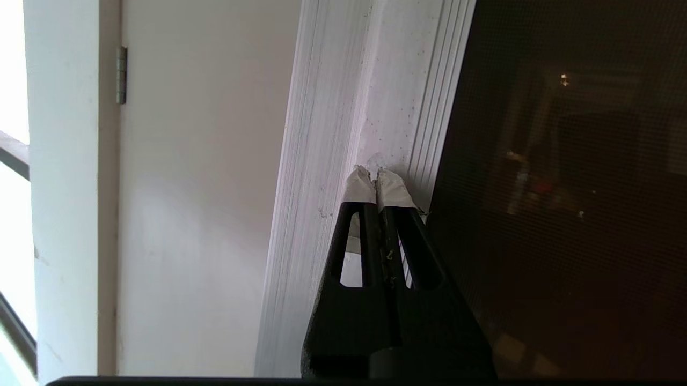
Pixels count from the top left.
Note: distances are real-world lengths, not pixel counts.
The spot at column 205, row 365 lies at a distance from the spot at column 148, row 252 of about 24.4 centimetres.
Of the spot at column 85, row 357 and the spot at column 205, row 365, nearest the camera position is the spot at column 205, row 365.
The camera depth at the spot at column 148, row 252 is 67.7 centimetres.
